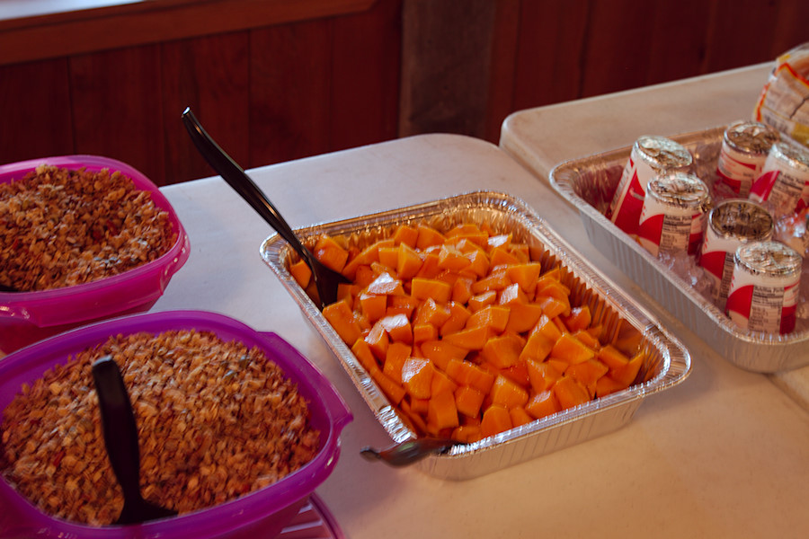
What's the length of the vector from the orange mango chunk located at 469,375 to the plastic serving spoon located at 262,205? Approximately 10.3 inches
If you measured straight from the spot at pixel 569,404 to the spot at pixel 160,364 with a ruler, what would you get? Approximately 14.0 inches
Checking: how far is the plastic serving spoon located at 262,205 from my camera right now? Approximately 45.6 inches
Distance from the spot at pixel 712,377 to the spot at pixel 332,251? Approximately 15.4 inches
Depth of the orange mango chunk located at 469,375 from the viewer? Approximately 42.5 inches
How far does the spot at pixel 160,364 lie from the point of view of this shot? Approximately 40.3 inches
